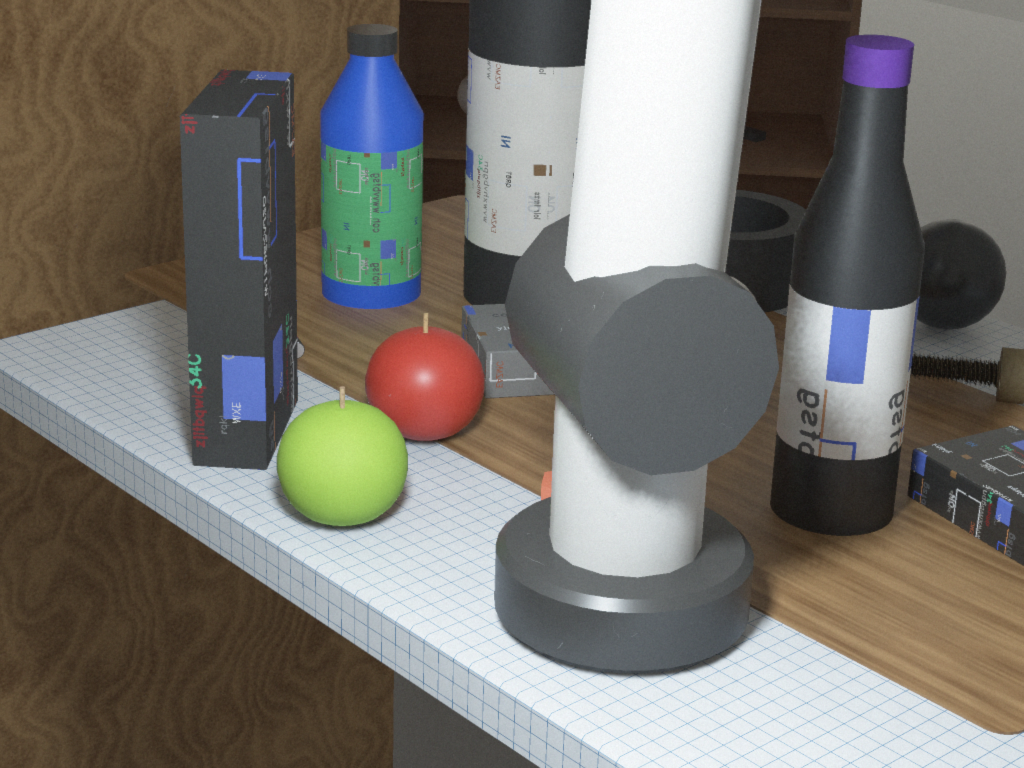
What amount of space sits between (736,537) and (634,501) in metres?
0.071

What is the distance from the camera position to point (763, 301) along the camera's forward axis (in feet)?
3.960

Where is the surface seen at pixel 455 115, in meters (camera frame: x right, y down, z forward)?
(-0.089, -0.421, 3.076)

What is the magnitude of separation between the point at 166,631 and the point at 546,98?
713mm

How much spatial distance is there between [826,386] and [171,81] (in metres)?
0.743

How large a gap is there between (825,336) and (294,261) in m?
0.291

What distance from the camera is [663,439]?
2.557 ft

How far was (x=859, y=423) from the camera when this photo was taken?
91.2cm

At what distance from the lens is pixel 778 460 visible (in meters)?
0.945

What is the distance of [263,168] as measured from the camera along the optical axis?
0.930 metres

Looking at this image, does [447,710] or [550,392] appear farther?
[447,710]

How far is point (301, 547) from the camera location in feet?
2.988

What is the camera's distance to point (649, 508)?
2.647 ft

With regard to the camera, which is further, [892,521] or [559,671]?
[892,521]

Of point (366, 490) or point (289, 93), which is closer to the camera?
point (366, 490)

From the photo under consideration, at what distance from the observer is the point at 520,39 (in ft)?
3.683

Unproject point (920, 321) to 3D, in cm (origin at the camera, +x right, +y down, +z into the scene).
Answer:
(24.8, -3.8, 119.2)
